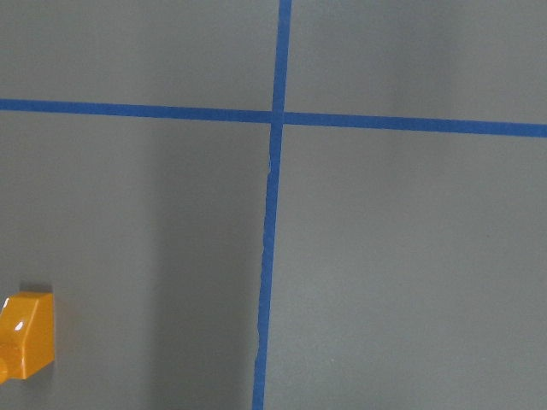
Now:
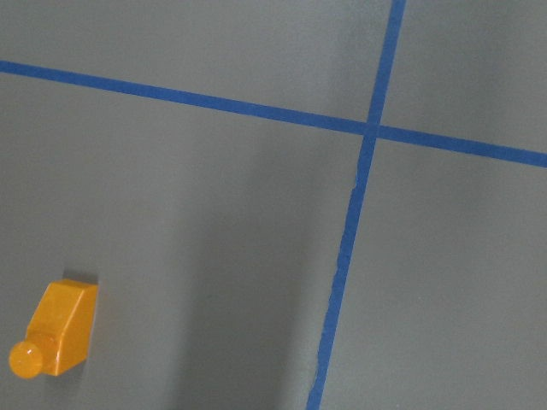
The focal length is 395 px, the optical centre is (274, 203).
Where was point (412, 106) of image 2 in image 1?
[310, 91]
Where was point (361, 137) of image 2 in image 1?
[268, 125]
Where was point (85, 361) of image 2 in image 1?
[53, 362]
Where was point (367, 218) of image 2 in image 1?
[285, 198]
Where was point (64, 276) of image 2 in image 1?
[20, 289]
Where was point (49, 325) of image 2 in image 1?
[11, 335]
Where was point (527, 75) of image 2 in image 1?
[410, 48]
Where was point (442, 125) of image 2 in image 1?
[339, 104]
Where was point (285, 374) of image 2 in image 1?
[231, 347]
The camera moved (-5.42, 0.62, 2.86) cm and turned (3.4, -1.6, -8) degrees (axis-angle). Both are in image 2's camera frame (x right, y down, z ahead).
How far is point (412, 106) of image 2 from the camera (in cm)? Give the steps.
In image 1: (310, 91)
Lens distortion: small
Without the rotation = (310, 91) rotated by (-3.4, 1.6, 8) degrees = (334, 122)
Parallax in x = 334 − 412 = -78 px
Pixels from centre = 334 − 274 = 60 px
Depth = (focal length × move right − pixels from centre × move ahead) / parallax = (395 × (-5.42) − 60 × 2.86) / (-78) = (-2140.9 − 171.6) / (-78) = -2312.5 / (-78) = 29.6 cm
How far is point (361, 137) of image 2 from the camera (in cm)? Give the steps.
In image 1: (268, 125)
Lens distortion: small
Without the rotation = (268, 125) rotated by (-3.4, 1.6, 8) degrees = (288, 150)
Parallax in x = 288 − 361 = -73 px
Pixels from centre = 288 − 274 = 14 px
Depth = (focal length × move right − pixels from centre × move ahead) / parallax = (395 × (-5.42) − 14 × 2.86) / (-73) = (-2140.9 − 40.04) / (-73) = -2180.94 / (-73) = 29.9 cm
